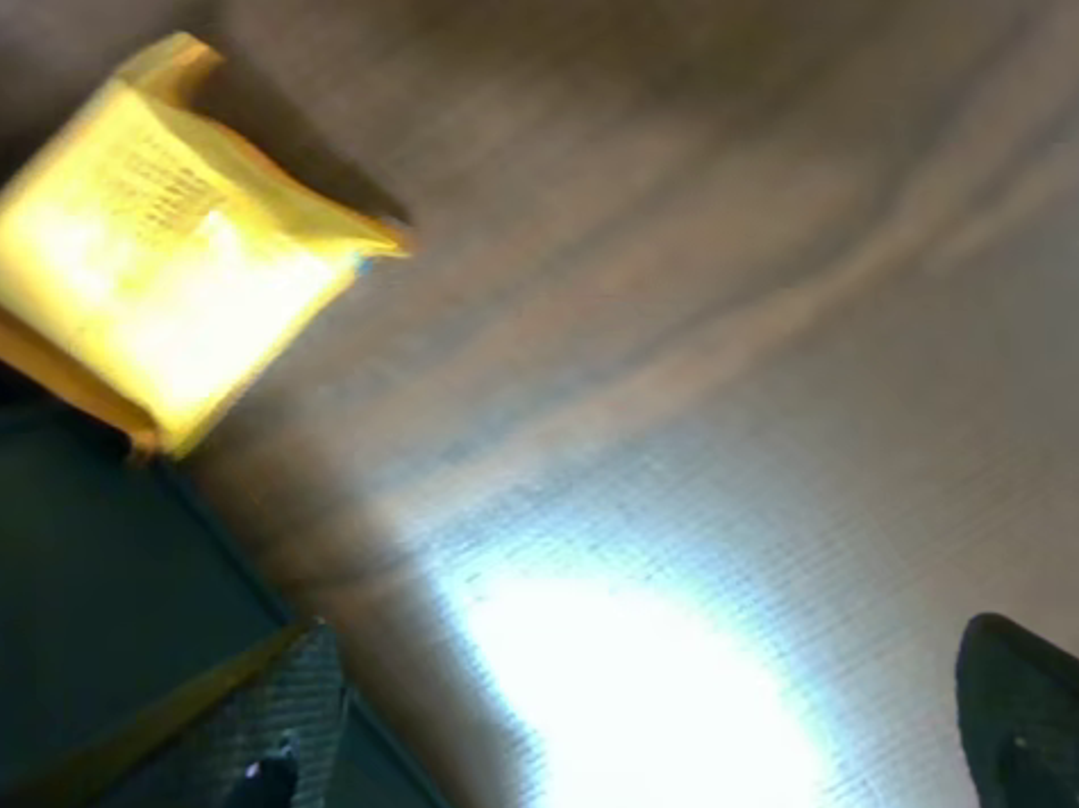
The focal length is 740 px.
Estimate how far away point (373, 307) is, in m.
0.172
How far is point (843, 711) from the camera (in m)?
0.212
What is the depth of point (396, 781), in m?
0.196
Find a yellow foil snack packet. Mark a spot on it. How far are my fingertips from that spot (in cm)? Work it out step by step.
Where the fingertips would meet: at (637, 673), depth ≈ 9.5 cm
Yellow foil snack packet: at (153, 246), depth ≈ 14.0 cm
Ahead = object depth - fingertip depth = 14.0 - 9.5 = 4.5 cm
Right of the fingertips ≈ -9.3 cm
Down from the fingertips ≈ -6.5 cm
Straight-line distance = sqrt(ahead^2 + right^2 + down^2) = sqrt(4.5^2 + (-9.3)^2 + (-6.5)^2) = 12.2 cm
